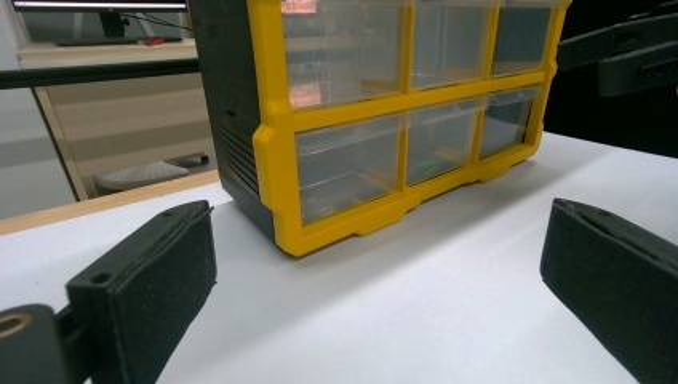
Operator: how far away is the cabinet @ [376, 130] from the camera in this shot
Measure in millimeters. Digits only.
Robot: 288
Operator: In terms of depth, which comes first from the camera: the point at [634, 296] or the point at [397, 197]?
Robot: point at [634, 296]
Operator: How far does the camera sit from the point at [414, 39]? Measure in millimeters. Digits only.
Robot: 293
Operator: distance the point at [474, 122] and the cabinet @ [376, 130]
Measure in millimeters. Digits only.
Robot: 158
